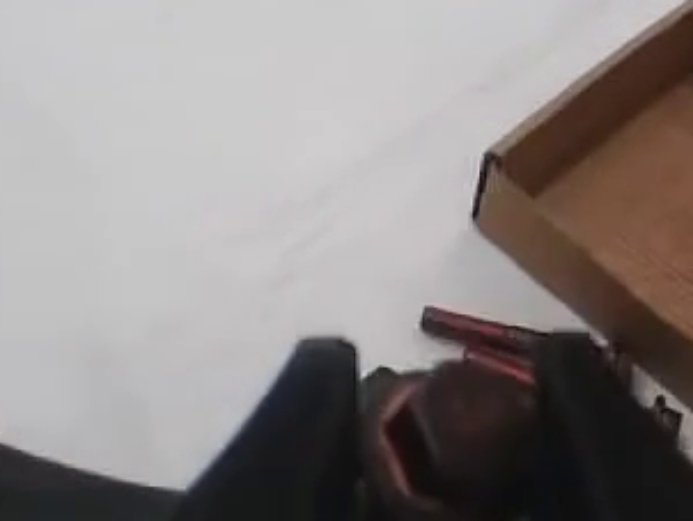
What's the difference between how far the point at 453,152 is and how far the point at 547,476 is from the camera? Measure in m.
0.341m.

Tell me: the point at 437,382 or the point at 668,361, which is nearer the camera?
The point at 437,382.

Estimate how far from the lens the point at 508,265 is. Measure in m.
0.417m.

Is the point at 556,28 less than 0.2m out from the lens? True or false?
False.

